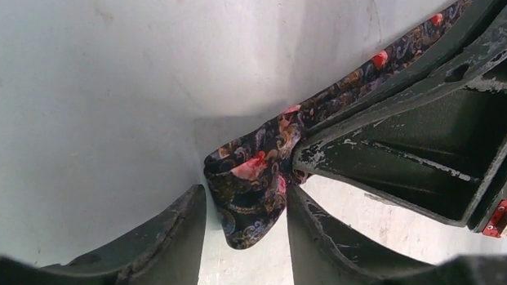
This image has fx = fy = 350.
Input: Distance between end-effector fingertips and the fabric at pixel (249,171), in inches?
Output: 0.4
